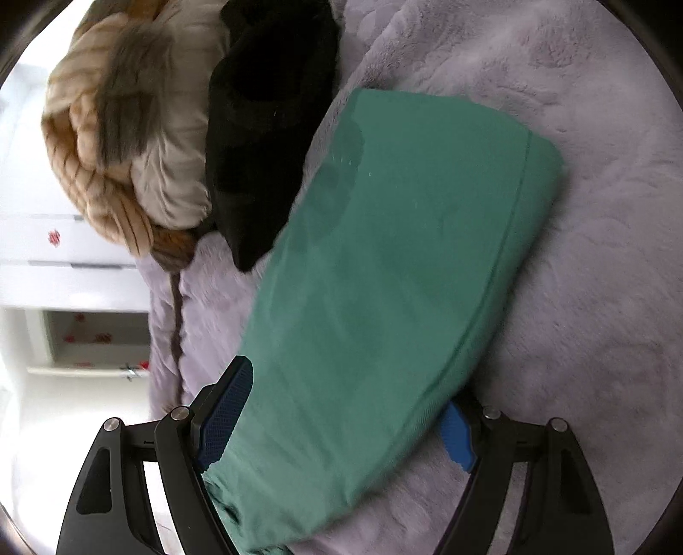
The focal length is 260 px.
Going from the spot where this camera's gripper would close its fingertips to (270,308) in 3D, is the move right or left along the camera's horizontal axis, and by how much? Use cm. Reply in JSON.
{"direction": "left", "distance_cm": 4.6}

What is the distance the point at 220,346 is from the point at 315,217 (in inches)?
8.95

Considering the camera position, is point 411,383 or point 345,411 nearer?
point 411,383

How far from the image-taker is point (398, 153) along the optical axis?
0.10 meters

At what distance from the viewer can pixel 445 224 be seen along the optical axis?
84 mm

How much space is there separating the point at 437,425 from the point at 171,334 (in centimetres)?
68.3

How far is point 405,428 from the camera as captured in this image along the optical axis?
0.311ft

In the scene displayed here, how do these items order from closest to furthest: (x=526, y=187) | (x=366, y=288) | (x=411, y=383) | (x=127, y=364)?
(x=526, y=187), (x=411, y=383), (x=366, y=288), (x=127, y=364)

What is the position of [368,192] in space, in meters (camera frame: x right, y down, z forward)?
(0.015, -0.044, 0.113)

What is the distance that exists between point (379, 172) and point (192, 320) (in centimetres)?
44.5

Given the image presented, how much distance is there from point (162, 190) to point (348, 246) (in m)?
0.20

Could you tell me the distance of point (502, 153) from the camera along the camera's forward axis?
0.06 metres

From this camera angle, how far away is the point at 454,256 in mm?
82

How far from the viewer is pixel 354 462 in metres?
0.12

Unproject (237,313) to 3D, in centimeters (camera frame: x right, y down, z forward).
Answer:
(-9.8, 2.4, 24.9)

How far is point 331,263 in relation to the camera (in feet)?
0.44

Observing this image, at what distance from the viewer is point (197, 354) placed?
40.1 centimetres

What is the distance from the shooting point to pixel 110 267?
140.7 centimetres

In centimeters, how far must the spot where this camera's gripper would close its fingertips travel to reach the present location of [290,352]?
4.5

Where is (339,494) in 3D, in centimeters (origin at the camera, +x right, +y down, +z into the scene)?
(0.2, 12.8, 12.8)

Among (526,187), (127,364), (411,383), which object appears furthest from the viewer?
(127,364)

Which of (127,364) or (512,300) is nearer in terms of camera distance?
(512,300)

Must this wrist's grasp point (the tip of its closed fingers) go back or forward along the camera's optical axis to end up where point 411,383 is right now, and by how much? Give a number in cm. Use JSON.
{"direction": "back", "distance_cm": 3.5}

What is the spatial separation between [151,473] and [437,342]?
2146mm

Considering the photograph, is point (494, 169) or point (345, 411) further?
point (345, 411)

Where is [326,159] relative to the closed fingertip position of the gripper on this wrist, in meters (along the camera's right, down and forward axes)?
(-0.007, -0.111, 0.008)

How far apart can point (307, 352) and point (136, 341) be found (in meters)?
2.76
